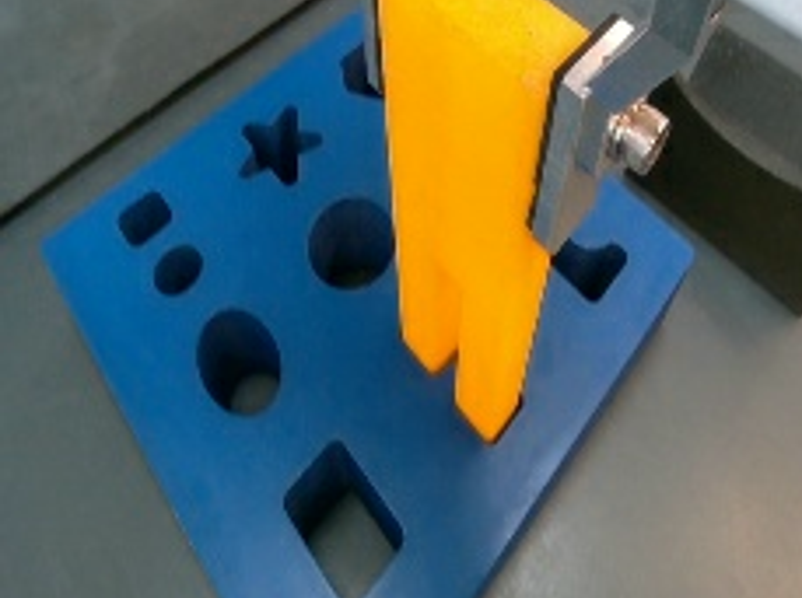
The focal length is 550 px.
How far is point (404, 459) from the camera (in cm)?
21.6
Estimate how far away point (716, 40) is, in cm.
37.3
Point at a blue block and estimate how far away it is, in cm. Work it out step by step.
Position in the image: (183, 316)
Edge pixels: (96, 207), (540, 495)
Size in pixels = √((540 − 96)² + (495 − 207)²) = 529 px
Physical size ≈ 23.4 cm
Depth = focal length × physical size ÷ size in pixels = 550 × 23.4 ÷ 529 = 24.3 cm
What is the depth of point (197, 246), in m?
0.262
